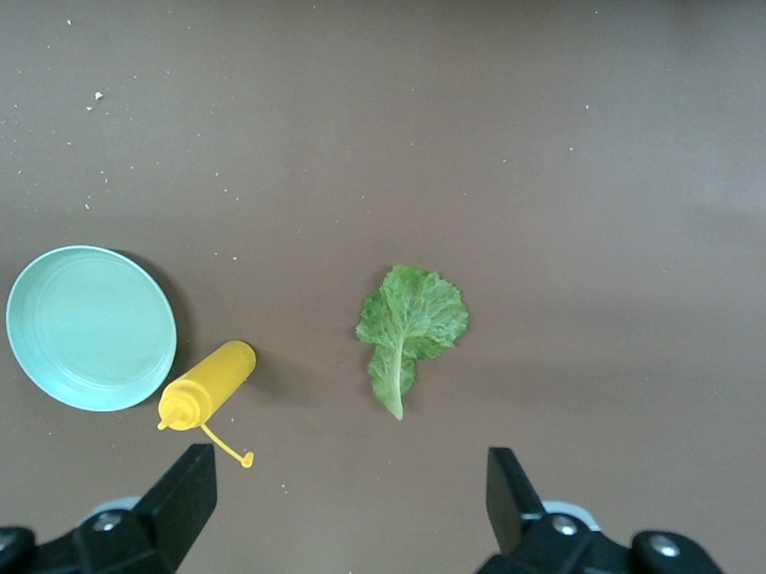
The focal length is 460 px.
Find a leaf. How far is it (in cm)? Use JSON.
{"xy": [415, 313], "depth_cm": 52.2}
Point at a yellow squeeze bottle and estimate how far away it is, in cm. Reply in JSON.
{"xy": [195, 395], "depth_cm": 41.0}
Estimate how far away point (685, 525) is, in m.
0.583
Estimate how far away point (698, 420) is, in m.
0.556
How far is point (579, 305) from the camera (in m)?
0.534
